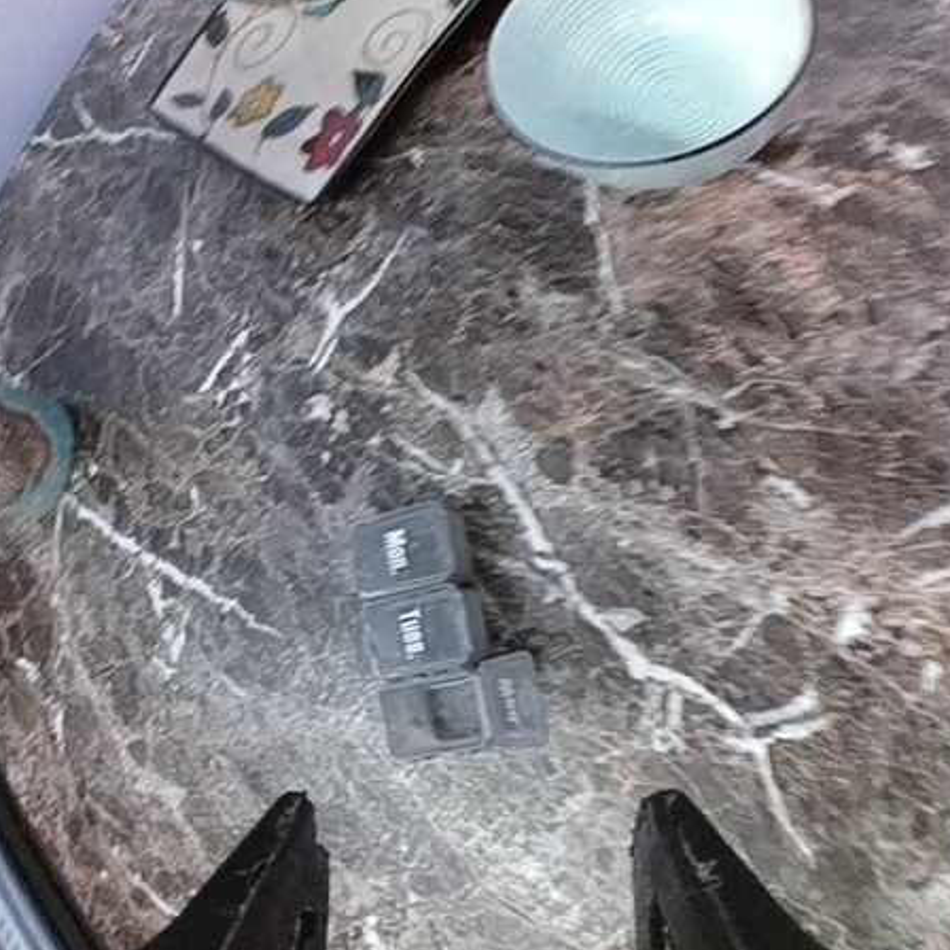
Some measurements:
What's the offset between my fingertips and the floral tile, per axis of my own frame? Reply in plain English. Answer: About 108 mm to the left, 119 mm up and 343 mm forward.
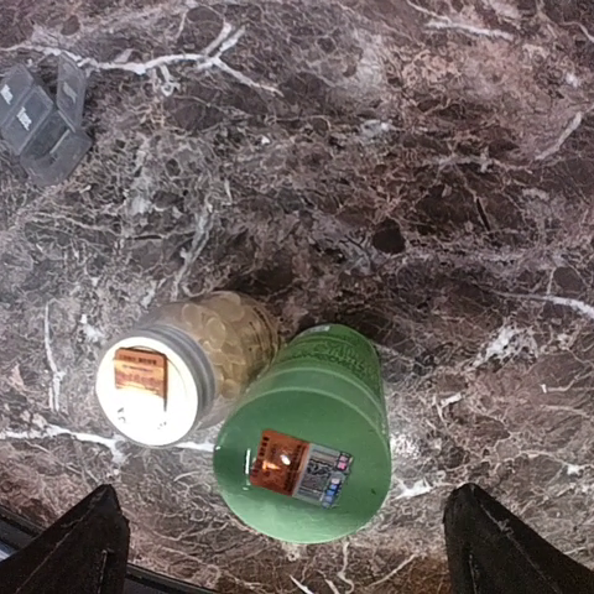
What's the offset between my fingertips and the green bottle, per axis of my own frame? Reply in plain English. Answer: About 4 mm to the right, 8 mm up and 17 mm forward.
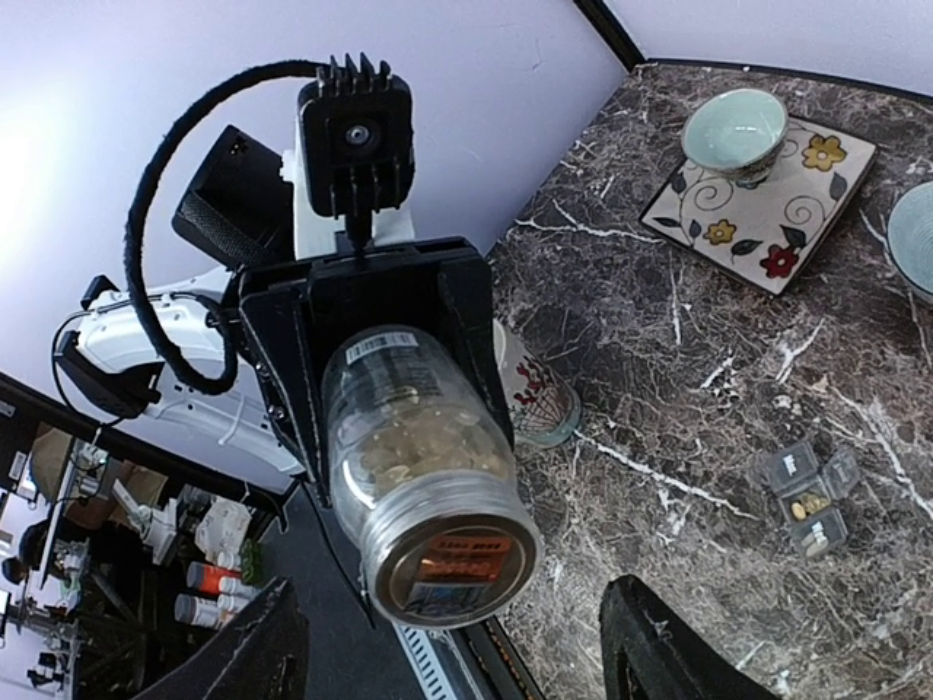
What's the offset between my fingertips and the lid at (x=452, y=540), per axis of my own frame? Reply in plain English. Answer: About 0 mm to the left, 13 mm up and 7 mm forward.
